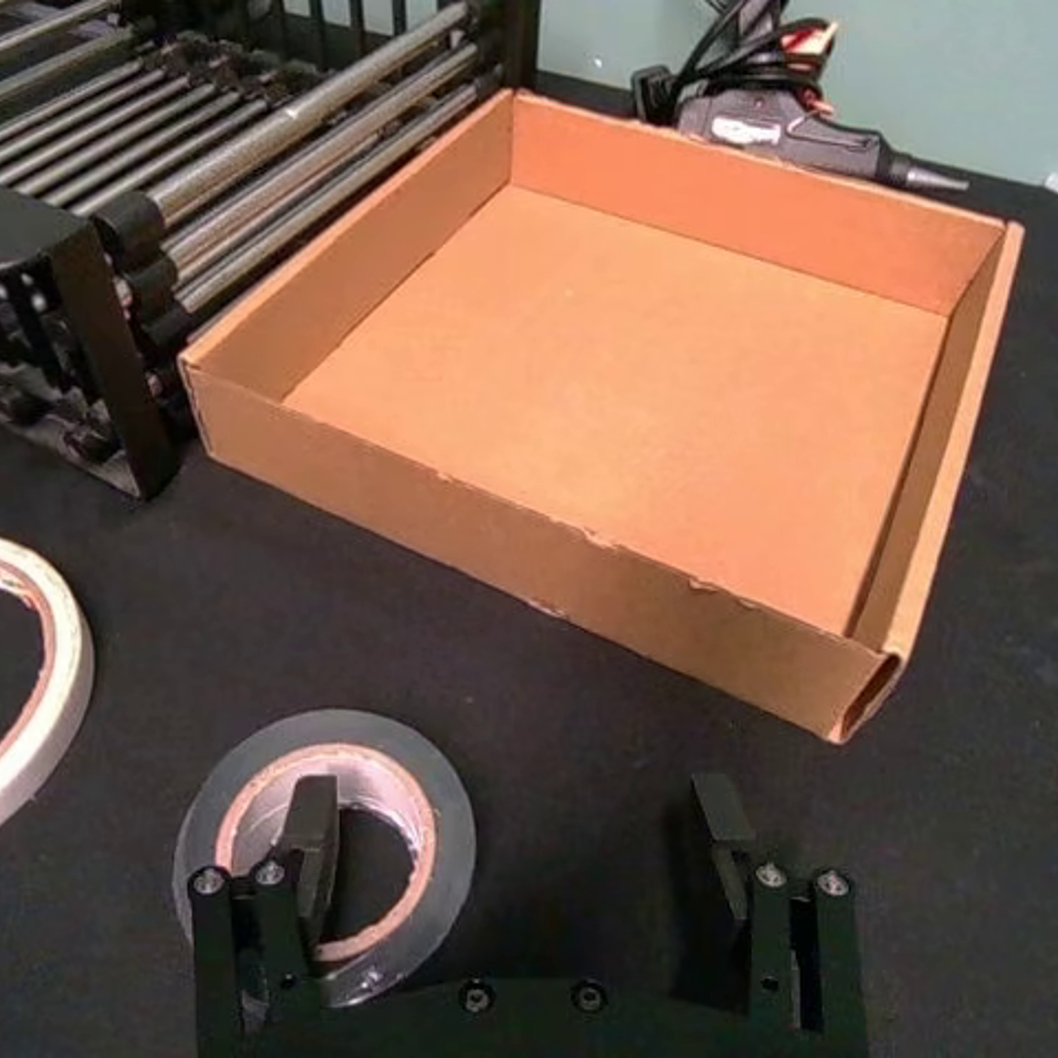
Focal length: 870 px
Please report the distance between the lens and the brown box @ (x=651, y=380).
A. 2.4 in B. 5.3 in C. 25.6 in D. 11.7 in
D

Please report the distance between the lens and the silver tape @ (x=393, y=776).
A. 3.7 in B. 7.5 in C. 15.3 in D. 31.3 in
B

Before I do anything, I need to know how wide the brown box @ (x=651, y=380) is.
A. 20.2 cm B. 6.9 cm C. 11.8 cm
A

